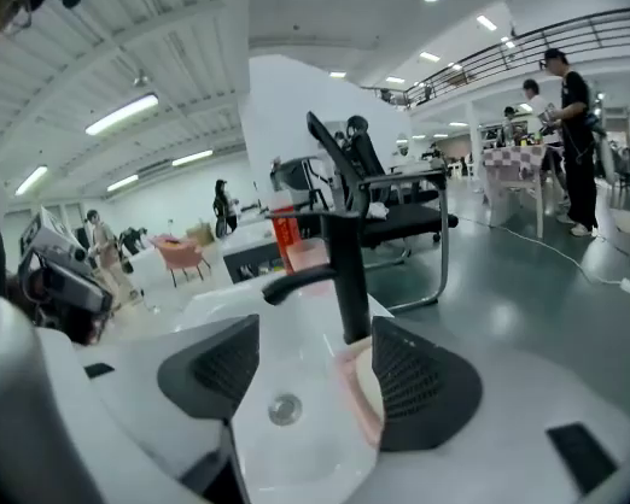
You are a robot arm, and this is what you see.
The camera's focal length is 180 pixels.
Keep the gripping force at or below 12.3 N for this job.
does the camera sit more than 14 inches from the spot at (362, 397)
no
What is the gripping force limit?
12.3 N
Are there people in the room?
Yes, several people
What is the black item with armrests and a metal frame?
An office chair
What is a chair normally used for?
Sitting
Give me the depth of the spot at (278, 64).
approx. 89.9 inches
